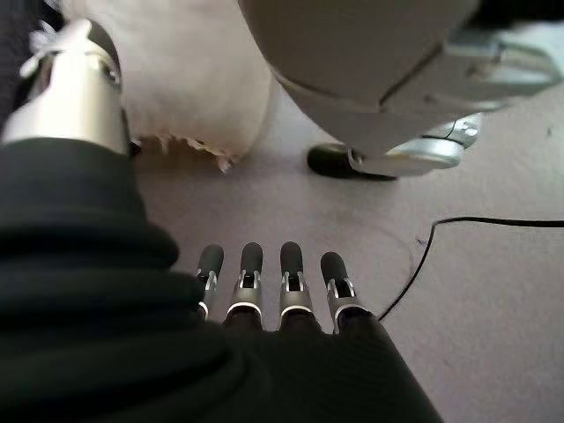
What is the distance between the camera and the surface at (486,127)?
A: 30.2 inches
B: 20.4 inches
B
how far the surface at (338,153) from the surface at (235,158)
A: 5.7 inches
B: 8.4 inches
B
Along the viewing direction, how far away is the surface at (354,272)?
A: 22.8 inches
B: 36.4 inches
A
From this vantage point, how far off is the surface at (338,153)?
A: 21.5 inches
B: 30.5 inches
A
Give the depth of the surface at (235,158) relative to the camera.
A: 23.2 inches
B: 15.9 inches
A
